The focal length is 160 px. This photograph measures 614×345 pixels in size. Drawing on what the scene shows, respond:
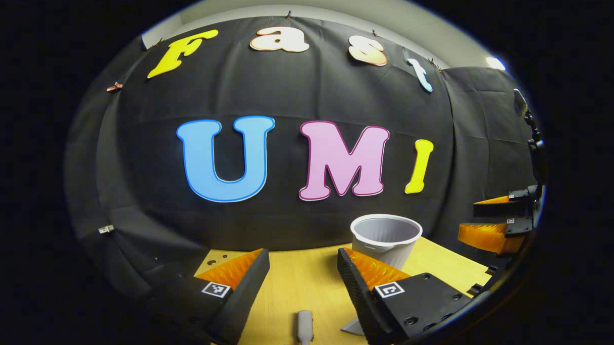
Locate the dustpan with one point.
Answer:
[351, 327]

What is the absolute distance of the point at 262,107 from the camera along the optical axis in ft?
1.536

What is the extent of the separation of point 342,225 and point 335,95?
571 millimetres

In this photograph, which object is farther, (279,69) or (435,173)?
(435,173)

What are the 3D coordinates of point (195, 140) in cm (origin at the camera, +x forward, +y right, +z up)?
(41.6, -35.2, 11.9)

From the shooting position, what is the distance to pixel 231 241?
21.12 inches

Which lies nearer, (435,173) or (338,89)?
(338,89)

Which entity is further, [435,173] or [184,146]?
[435,173]

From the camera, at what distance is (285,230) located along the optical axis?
1.861ft

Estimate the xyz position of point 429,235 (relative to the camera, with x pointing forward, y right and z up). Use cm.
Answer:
(74.8, 80.1, -45.2)

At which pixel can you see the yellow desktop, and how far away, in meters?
[294,281], 0.453 meters

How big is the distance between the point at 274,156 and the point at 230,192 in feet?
0.654

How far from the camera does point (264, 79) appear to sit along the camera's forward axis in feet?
1.480

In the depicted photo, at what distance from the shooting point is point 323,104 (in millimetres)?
506

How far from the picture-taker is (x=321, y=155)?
1.750ft

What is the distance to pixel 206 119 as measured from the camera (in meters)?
0.417

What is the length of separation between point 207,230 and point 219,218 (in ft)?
0.316

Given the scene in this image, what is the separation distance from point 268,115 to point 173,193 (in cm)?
45.5

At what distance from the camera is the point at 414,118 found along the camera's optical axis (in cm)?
58.2
